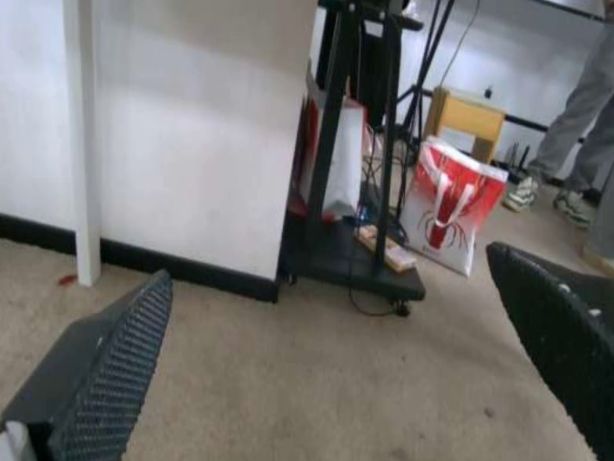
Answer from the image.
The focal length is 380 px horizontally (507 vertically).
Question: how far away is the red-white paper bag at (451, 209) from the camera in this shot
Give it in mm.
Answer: 1334 mm.

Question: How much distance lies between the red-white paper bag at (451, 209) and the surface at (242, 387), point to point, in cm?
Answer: 90.9 cm.

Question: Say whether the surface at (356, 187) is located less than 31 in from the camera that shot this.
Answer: No.

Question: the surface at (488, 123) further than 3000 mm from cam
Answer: No.

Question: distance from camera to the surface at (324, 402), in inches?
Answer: 30.4 in.

